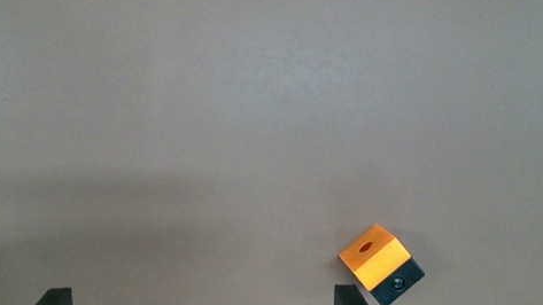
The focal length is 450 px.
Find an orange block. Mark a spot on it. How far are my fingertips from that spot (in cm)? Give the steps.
Where the fingertips would meet: pixel (204, 294), depth ≈ 16.4 cm
Orange block: pixel (377, 253), depth ≈ 56.3 cm
Forward = object depth − fingertip depth = 56.3 − 16.4 = 39.9 cm
Right of the fingertips ≈ 19.3 cm
Down from the fingertips ≈ 9.5 cm
Total distance = √(forward² + right² + down²) = √(39.9² + 19.3² + 9.5²) = 45.3 cm
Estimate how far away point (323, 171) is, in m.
0.634
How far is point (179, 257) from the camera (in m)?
0.634
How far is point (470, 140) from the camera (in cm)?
63.7
